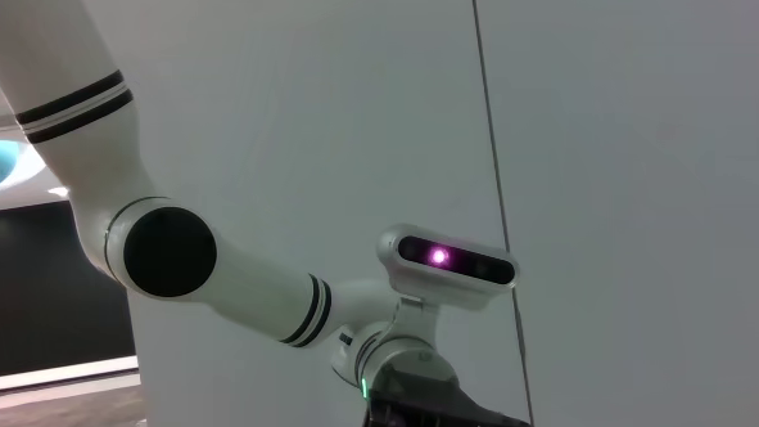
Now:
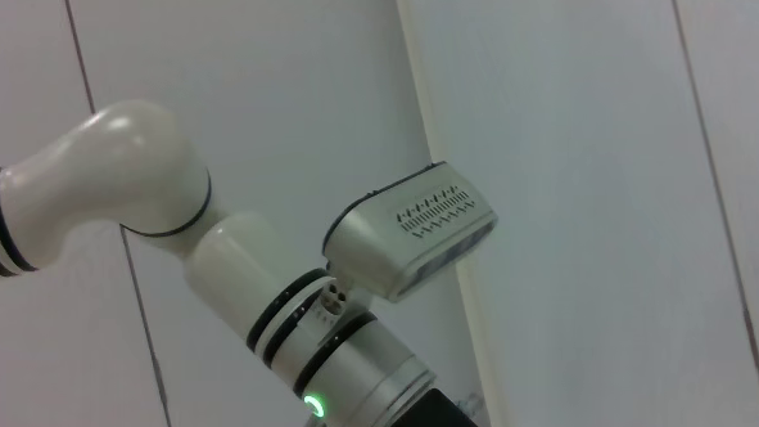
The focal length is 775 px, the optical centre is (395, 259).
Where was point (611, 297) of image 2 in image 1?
out of view
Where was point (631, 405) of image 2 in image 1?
out of view
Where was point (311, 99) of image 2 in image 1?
[712, 43]
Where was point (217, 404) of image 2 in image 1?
[573, 362]
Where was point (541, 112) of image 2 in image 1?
out of view
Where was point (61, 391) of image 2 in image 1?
hidden
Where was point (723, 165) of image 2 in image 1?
out of view
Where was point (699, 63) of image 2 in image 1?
out of view
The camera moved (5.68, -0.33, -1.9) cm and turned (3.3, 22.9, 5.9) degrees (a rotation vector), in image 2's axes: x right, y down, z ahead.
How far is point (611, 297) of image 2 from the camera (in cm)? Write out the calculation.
Match in image 1: out of view, so can't triangulate
Depth ≈ 72.6 cm
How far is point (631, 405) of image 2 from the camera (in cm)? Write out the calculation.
Match in image 1: out of view, so can't triangulate
Depth ≈ 74.0 cm
